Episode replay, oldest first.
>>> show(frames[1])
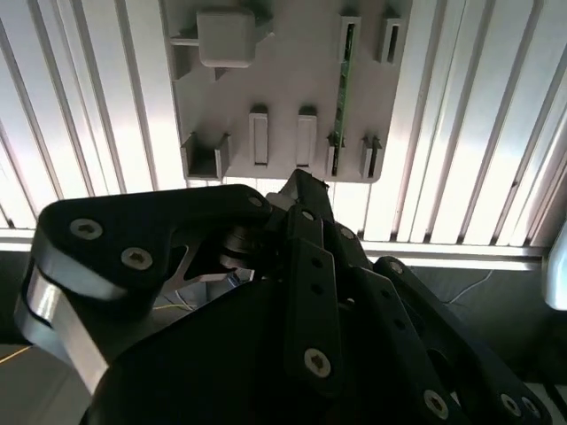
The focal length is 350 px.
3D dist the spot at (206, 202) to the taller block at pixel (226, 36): 12.1 centimetres.
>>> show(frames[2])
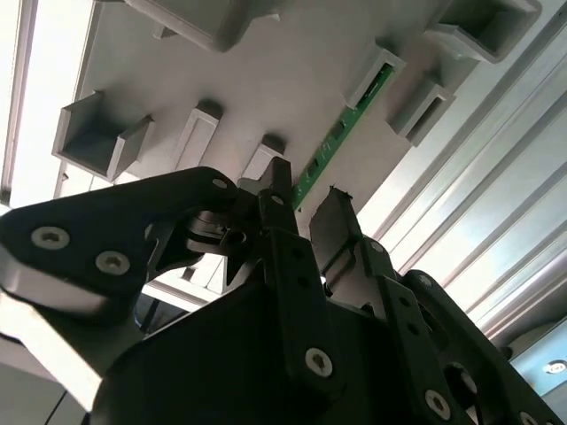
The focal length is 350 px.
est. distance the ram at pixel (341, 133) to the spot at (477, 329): 13.9 centimetres.
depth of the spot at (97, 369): 6.2 centimetres.
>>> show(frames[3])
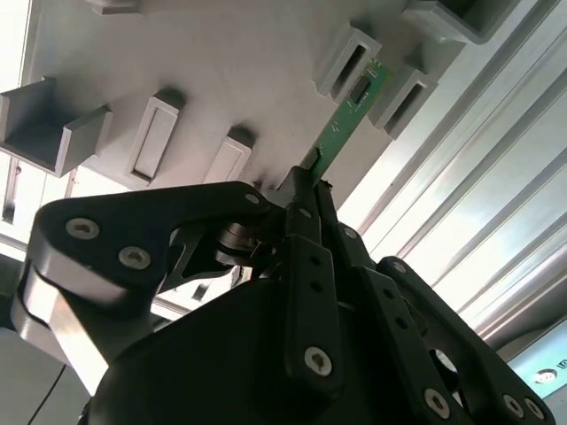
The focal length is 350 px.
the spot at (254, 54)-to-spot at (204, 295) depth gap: 11.1 centimetres.
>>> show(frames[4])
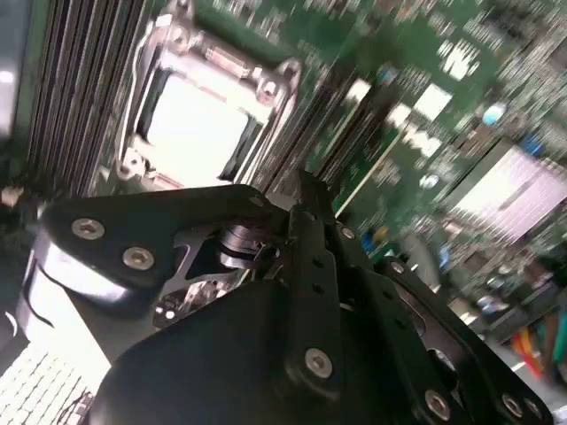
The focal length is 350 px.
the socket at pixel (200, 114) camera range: 17.4 centimetres.
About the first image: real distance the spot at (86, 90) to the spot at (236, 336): 36.1 centimetres.
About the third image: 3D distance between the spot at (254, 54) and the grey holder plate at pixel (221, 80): 2.4 centimetres.
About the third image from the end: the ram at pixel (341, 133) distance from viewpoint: 21.5 centimetres.
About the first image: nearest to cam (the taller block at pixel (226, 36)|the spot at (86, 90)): The taller block at pixel (226, 36).
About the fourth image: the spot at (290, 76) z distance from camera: 16.7 centimetres.
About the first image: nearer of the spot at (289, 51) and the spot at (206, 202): The spot at (206, 202).
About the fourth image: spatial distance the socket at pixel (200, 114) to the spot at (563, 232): 21.3 centimetres.
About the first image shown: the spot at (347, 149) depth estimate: 35.7 centimetres.
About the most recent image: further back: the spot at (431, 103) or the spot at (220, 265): The spot at (431, 103).
